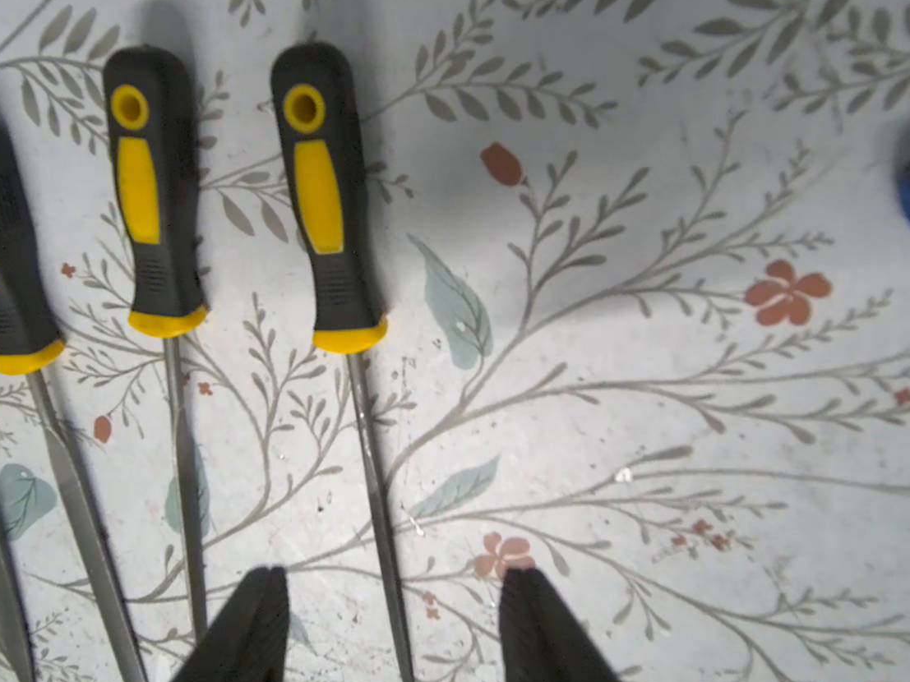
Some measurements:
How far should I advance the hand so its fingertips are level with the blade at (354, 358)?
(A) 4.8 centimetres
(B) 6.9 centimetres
A
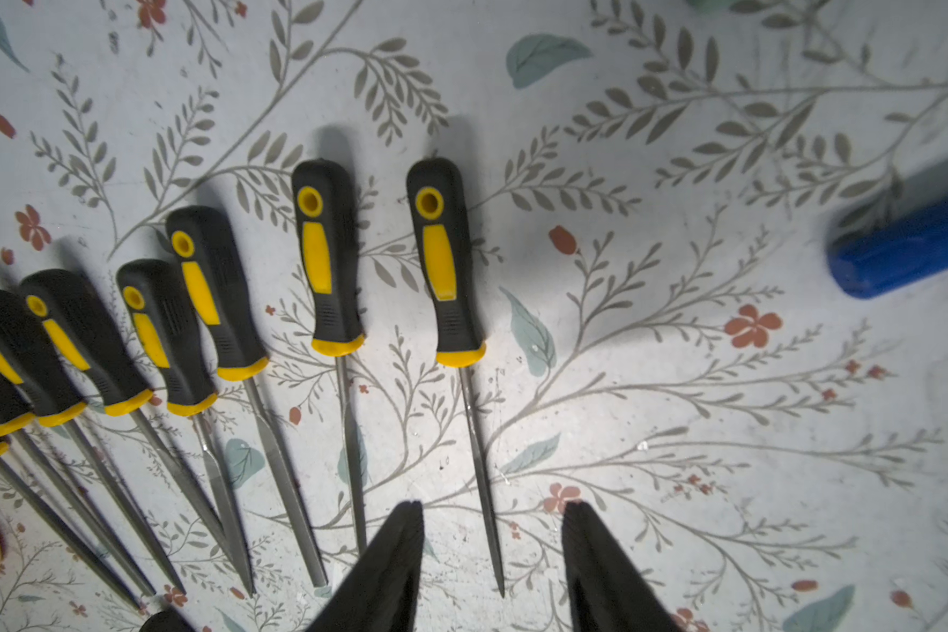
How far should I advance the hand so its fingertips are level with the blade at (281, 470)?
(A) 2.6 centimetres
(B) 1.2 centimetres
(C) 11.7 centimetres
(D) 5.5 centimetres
D
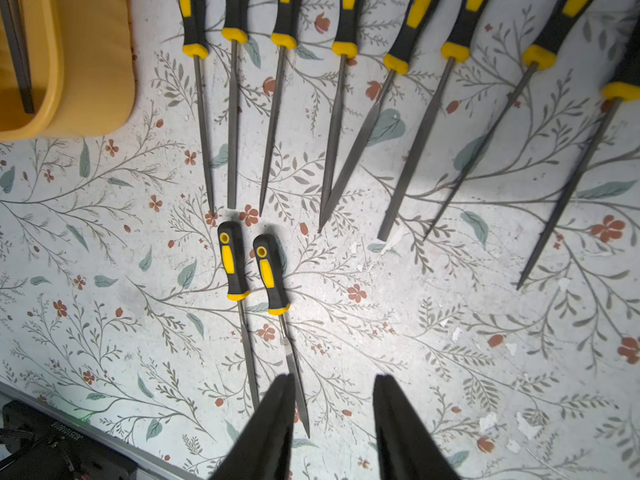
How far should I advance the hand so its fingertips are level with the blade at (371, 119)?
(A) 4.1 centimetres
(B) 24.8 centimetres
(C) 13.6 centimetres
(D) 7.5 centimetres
C
